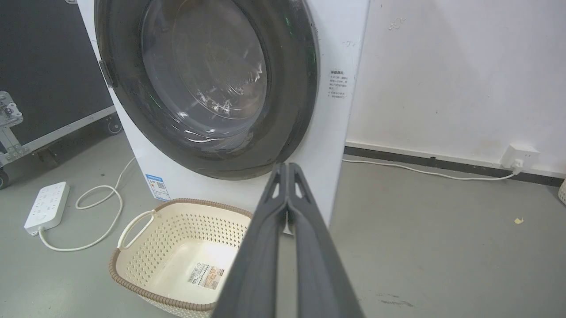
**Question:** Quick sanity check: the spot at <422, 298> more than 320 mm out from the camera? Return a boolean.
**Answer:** true

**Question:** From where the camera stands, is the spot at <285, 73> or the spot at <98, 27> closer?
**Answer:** The spot at <285, 73> is nearer.

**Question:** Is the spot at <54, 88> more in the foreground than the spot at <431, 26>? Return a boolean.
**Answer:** false

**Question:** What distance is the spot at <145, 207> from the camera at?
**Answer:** Close to 780 mm.

